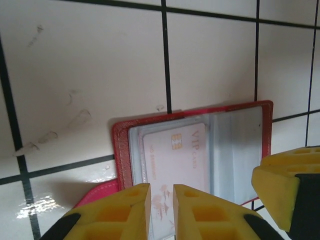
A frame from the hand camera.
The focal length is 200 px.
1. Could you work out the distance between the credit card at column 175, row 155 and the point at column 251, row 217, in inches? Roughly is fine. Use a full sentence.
Measured in 3D, the distance from the credit card at column 175, row 155 to the point at column 251, row 217 is 4 in.
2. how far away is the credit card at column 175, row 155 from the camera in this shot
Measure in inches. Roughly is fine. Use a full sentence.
The credit card at column 175, row 155 sits 6 in from the camera.
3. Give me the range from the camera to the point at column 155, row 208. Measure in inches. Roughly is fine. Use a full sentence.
The camera sees the point at column 155, row 208 at a depth of 6 in.
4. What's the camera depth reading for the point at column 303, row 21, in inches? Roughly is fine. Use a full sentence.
From the viewpoint of this photo, the point at column 303, row 21 is 8 in away.
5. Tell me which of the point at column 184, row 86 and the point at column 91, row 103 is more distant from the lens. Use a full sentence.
Comparing the point at column 184, row 86 with the point at column 91, row 103, the object at greater depth is the point at column 184, row 86.
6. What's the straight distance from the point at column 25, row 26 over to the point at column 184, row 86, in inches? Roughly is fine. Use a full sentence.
Going straight from the point at column 25, row 26 to the point at column 184, row 86 covers 4 in.
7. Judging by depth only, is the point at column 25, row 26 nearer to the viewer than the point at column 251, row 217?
no
